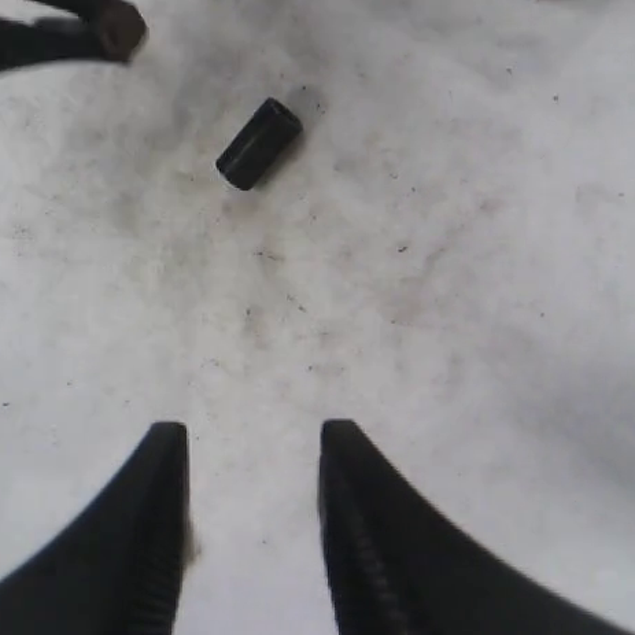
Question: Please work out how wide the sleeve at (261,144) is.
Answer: 1.9 centimeters

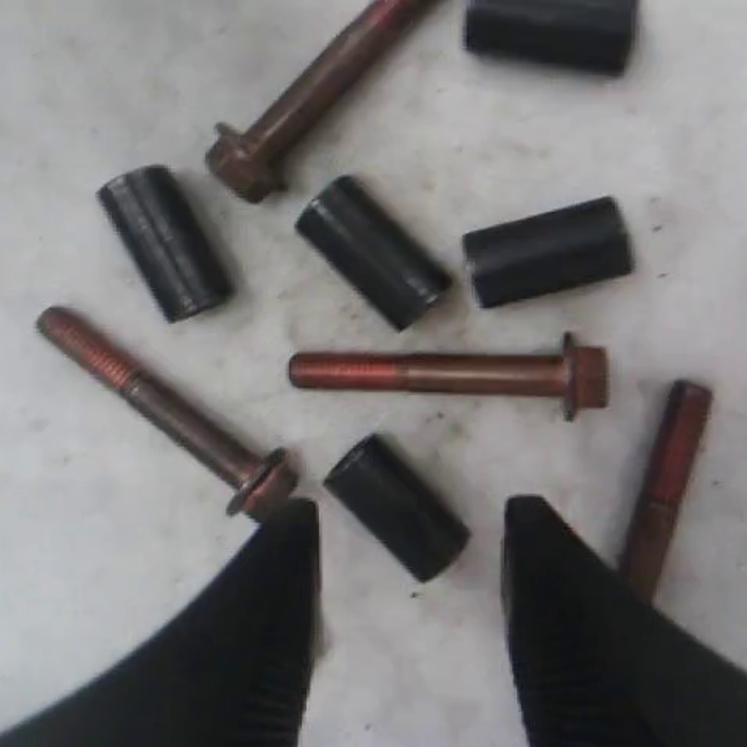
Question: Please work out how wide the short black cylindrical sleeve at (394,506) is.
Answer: 1.8 centimeters

